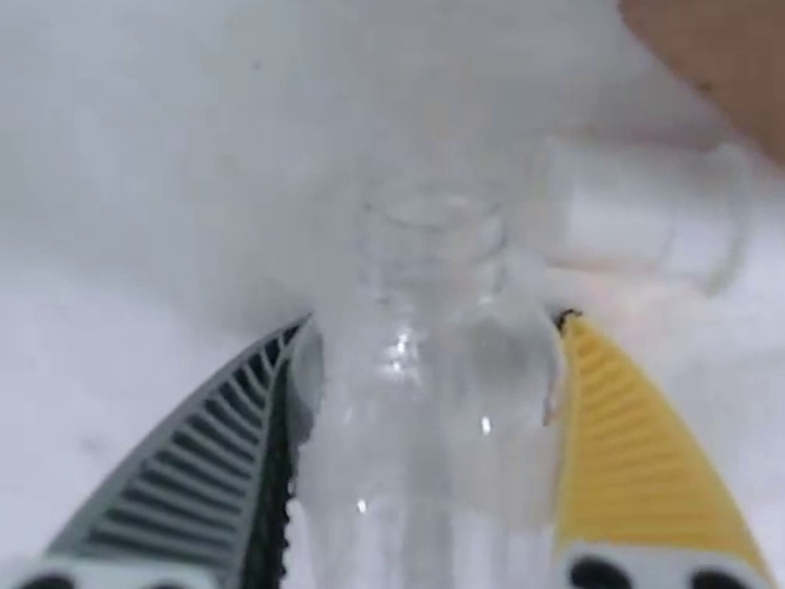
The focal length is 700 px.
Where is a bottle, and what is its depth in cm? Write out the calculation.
Position in the image: (427, 371)
Opposite edges: (290, 384), (561, 384)
Size in the image = 561 - 290 = 271 px
Actual size ≈ 5.0 cm
Distance = focal length · actual size / size in the image = 700 · 5.0 / 271 = 12.9 cm
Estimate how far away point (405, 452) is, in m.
0.126
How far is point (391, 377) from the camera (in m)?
0.131
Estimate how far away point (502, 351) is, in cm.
13.2
